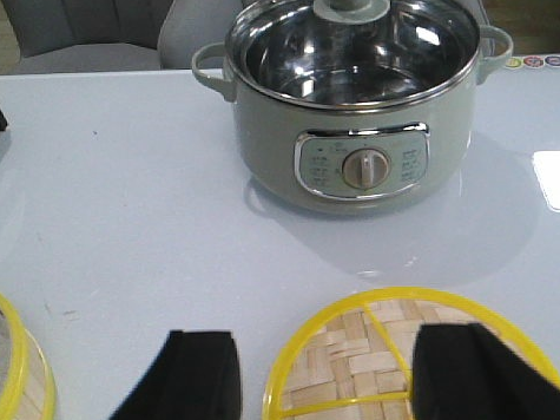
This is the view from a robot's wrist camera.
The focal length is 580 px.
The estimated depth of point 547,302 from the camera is 49 centimetres.
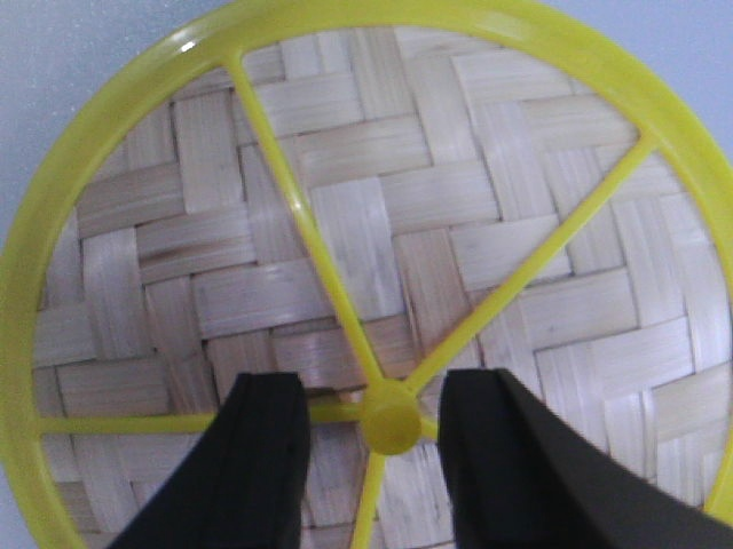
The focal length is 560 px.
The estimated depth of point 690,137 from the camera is 15 centimetres.
